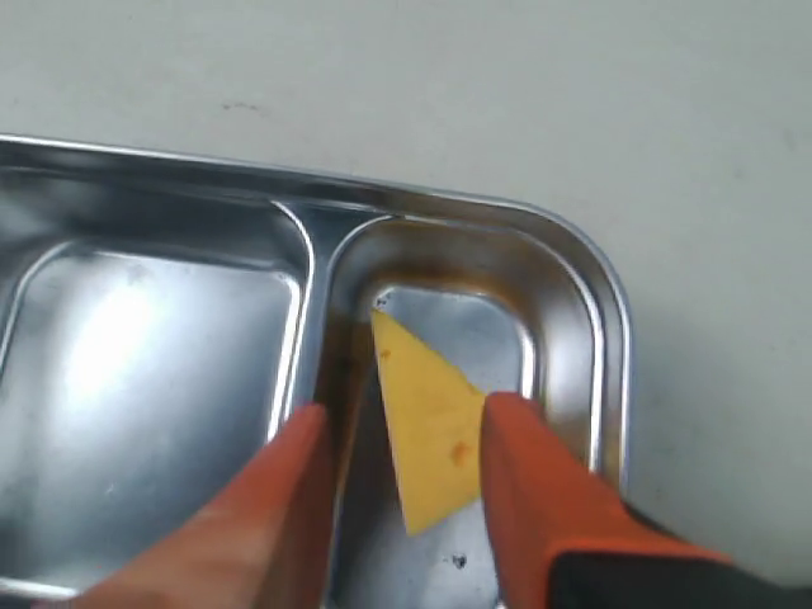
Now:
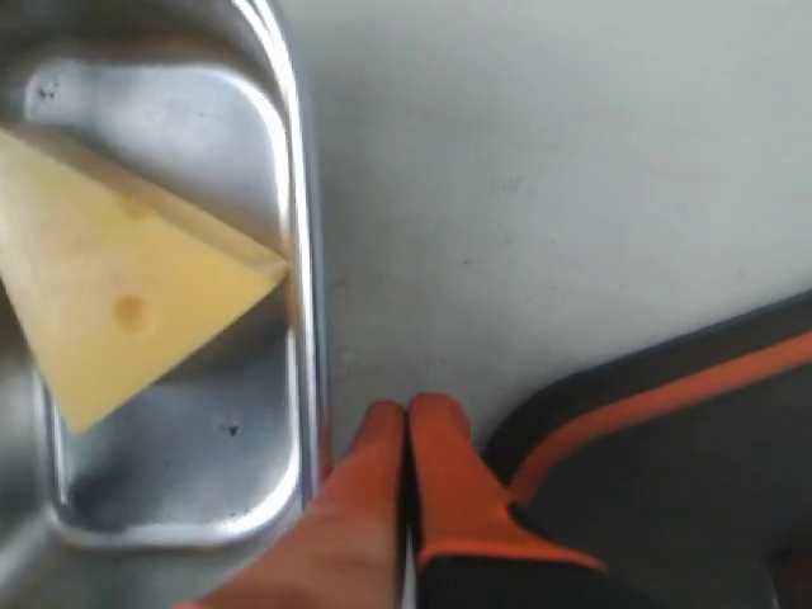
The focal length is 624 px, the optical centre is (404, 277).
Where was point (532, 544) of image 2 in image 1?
on the gripper
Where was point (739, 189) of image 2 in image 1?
[791, 490]
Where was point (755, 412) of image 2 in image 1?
out of view
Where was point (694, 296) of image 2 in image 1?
[759, 559]
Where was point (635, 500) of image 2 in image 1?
out of view
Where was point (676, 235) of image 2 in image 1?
[750, 512]
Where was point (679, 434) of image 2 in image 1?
out of view
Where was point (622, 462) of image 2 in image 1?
out of view
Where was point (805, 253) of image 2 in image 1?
out of view
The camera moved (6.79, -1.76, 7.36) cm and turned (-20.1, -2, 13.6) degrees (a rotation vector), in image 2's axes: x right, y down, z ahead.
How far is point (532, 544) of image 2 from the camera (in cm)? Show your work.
In image 1: it moves with the camera, so can't triangulate
Depth by eye ~ 7.1 cm
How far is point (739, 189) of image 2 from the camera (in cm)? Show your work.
In image 1: (791, 490)
Lens distortion: small
With the camera's turn undone = (791, 490) rotated by (20.1, 2, -13.6) degrees = (823, 170)
Disparity in x = 823 - 739 = 84 px
Pixels from centre = 823 - 404 = 419 px
Depth = (focal length * move right - pixels from centre * move ahead) / disparity = (624 * 6.79 - 419 * 7.36) / 84 = (4236.96 - 3083.84) / 84 = 1153.12 / 84 = 13.7 cm
